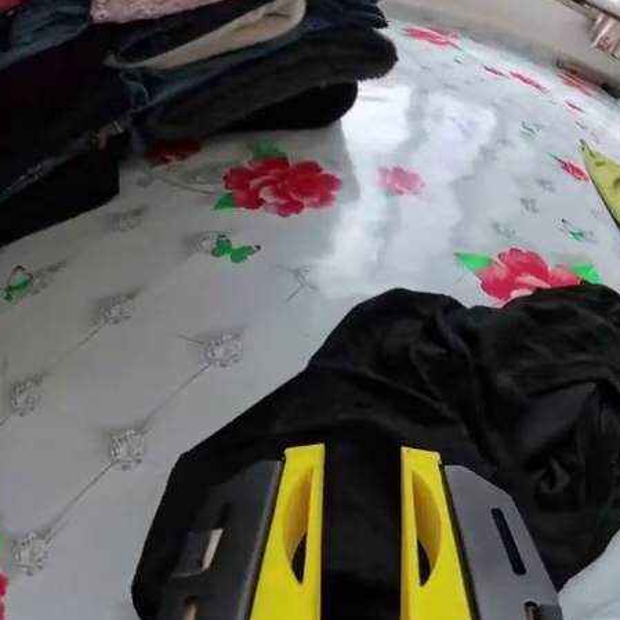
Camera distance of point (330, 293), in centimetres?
34.9 cm from the camera.
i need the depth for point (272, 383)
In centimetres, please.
Depth: 28.8 cm.
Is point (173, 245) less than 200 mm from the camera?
No
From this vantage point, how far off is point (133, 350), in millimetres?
Approximately 299 mm.
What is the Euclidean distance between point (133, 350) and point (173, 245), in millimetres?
121 mm or so.
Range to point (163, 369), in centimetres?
Approximately 28.9 cm.
